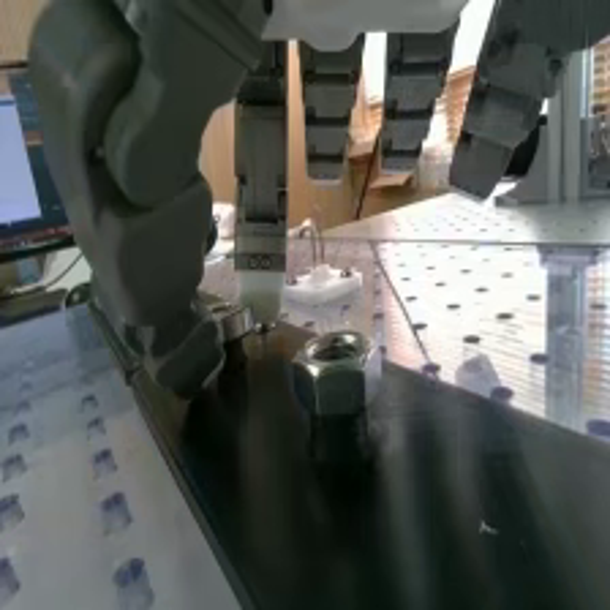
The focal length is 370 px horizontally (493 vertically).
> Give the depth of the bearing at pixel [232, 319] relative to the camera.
0.136 metres
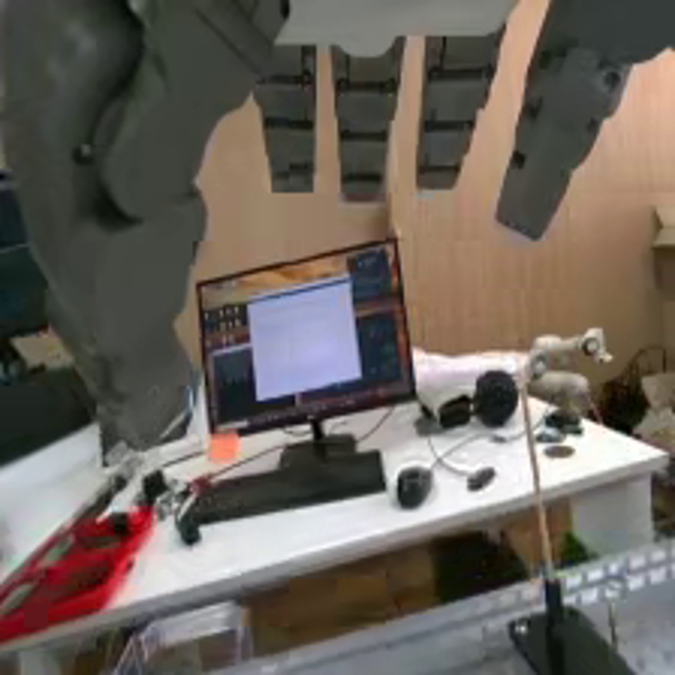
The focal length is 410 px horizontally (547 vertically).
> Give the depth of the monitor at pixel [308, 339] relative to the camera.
1.060 metres
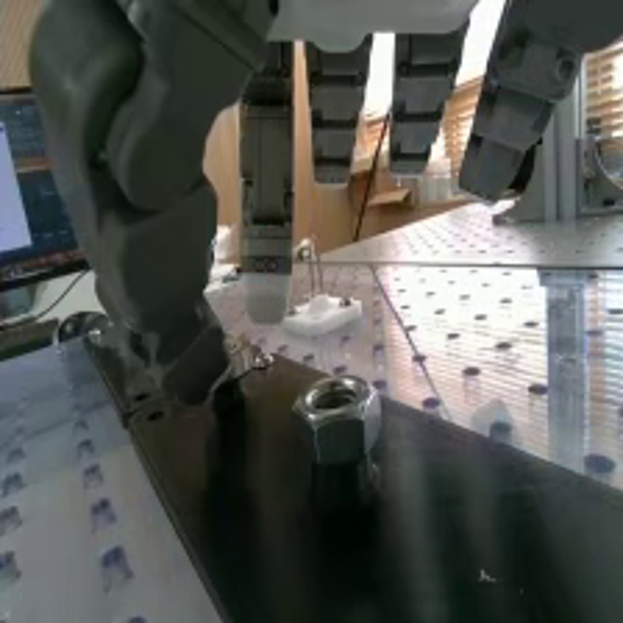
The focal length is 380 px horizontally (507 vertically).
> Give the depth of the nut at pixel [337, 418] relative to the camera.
0.082 metres
